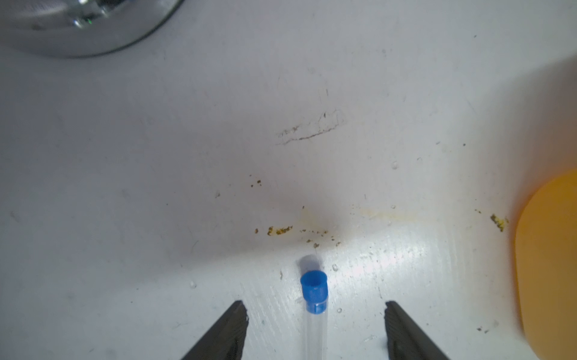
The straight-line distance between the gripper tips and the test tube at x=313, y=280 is 3 cm.
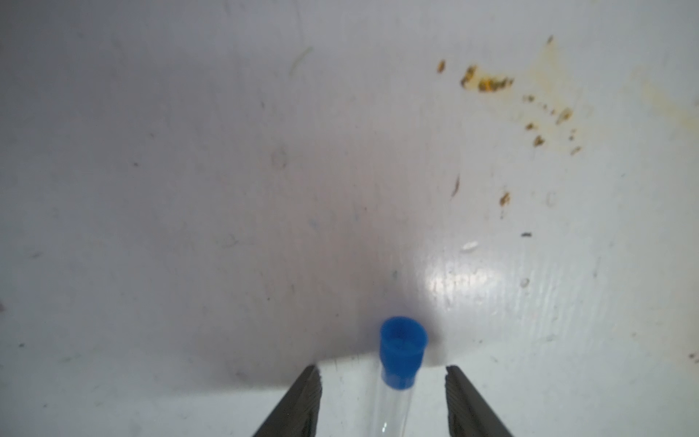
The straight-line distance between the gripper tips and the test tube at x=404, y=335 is 2 cm.
